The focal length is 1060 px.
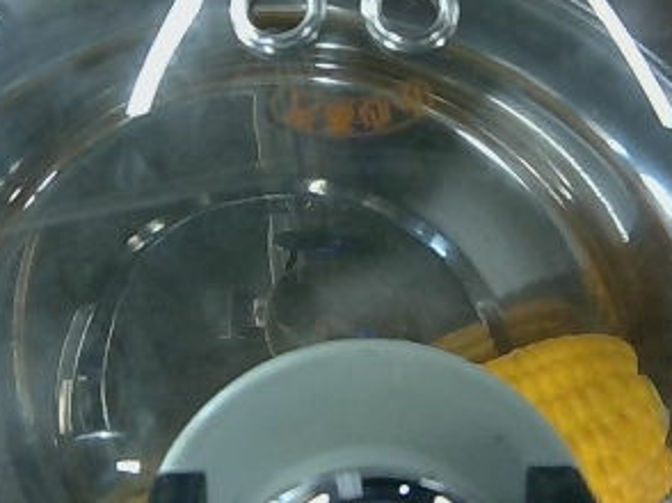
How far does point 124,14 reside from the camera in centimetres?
22.3

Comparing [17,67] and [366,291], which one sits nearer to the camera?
[17,67]

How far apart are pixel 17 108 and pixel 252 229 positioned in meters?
0.079

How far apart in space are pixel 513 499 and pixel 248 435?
38mm

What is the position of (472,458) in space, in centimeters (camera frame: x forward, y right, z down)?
(15.3, 1.9, 2.9)

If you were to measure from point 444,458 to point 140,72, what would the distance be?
0.127 meters

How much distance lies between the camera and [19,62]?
0.716 ft

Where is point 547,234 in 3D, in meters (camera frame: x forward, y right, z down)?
(0.276, 0.054, -0.005)

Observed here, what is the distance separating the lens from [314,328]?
29.3 cm

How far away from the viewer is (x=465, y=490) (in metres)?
0.143

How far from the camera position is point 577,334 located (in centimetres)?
28.3

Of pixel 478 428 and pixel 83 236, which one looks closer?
pixel 478 428

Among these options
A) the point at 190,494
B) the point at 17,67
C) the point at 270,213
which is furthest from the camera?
the point at 270,213

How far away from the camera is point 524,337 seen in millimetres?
293

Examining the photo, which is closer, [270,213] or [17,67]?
[17,67]

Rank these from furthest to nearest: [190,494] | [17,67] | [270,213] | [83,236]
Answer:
1. [270,213]
2. [83,236]
3. [17,67]
4. [190,494]

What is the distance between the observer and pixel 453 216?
0.282 m

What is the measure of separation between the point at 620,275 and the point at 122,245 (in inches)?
5.01

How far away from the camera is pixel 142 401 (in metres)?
0.286

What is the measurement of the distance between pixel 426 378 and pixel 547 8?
10.4 centimetres

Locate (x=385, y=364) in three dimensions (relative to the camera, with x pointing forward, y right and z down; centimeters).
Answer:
(16.0, 0.7, 1.7)

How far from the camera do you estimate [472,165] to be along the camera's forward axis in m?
0.271

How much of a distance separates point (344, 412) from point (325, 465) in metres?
0.011
